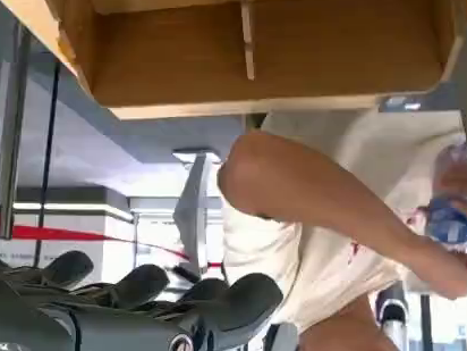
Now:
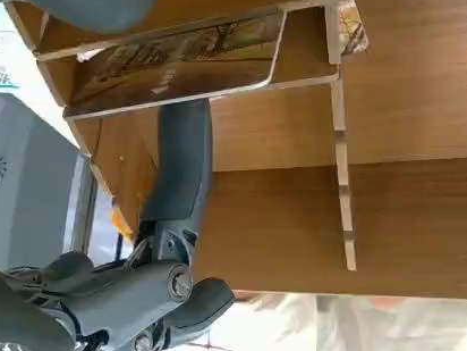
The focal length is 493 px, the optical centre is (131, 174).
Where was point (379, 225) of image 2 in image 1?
[272, 46]
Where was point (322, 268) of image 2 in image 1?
[228, 81]
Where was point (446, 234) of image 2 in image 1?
[320, 49]
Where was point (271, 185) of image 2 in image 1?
[190, 20]
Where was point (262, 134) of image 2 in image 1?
out of view
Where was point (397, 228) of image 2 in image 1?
[285, 47]
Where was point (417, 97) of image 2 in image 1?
out of view
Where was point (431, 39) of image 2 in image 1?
out of view
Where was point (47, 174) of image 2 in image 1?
out of view
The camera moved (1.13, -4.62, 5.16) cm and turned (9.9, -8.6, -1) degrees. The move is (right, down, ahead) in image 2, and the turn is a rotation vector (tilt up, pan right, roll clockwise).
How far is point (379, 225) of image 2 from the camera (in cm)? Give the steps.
Same point in image 1: (272, 46)
Lens distortion: small
Without the rotation = (272, 46) rotated by (-9.9, 8.6, 1) degrees = (352, 133)
Shift in y = 133 − 225 = -92 px
Pixels from centre = 133 − 174 = -41 px
Depth = (focal length × move down − pixels from centre × move ahead) ÷ shift = (493 × (-4.62) − (-41) × 5.16) ÷ (-92) = (-2277.66 − (-211.56)) ÷ (-92) = -2066.1 ÷ (-92) = 22.5 cm
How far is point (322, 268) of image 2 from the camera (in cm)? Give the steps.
Same point in image 1: (228, 81)
Lens distortion: small
Without the rotation = (228, 81) rotated by (-9.9, 8.6, 1) degrees = (306, 168)
Shift in y = 168 − 268 = -100 px
Pixels from centre = 168 − 174 = -6 px
Depth = (focal length × move down − pixels from centre × move ahead) ÷ shift = (493 × (-4.62) − (-6) × 5.16) ÷ (-100) = (-2277.66 − (-30.96)) ÷ (-100) = -2246.7 ÷ (-100) = 22.5 cm
